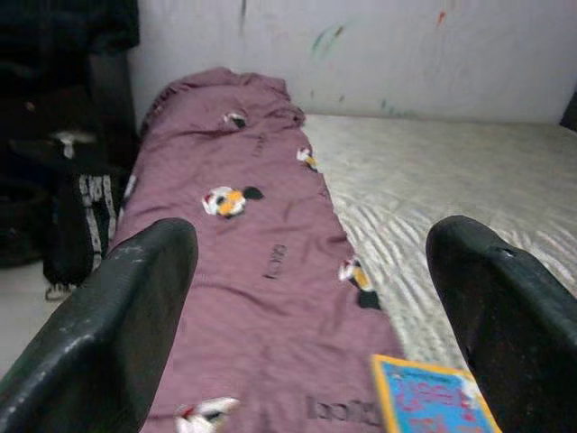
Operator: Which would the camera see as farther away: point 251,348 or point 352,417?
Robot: point 251,348
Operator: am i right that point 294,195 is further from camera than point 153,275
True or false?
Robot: true
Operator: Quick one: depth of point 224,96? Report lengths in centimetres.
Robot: approx. 116.1 centimeters
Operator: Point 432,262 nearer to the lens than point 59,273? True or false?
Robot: true
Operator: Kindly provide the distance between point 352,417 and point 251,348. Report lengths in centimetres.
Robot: approx. 14.9 centimeters
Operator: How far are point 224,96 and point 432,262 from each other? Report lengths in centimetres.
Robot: approx. 115.9 centimeters
